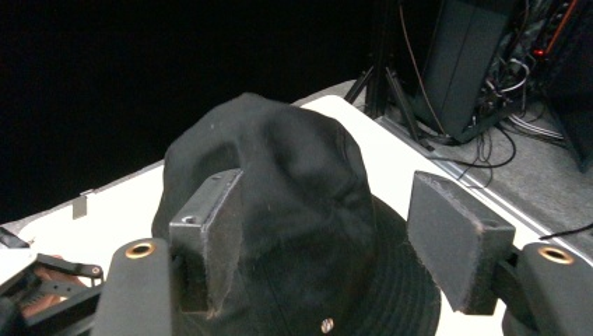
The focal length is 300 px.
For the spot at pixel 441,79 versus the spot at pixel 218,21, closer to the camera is the spot at pixel 218,21.
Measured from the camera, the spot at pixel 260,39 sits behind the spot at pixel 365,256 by 978 mm.
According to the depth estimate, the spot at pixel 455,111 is 1320 mm from the camera.
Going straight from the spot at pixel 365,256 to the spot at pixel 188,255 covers 143 mm.
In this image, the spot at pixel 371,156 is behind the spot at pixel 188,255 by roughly 442 mm.
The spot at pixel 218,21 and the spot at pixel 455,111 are 1035 mm apart.
